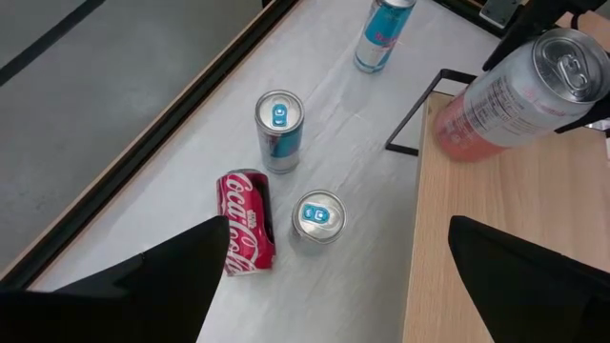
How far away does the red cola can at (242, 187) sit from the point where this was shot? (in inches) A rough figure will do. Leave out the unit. 14
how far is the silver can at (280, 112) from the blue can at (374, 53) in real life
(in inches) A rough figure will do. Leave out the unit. 9
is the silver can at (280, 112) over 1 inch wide Yes.
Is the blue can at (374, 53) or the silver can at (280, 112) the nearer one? silver can
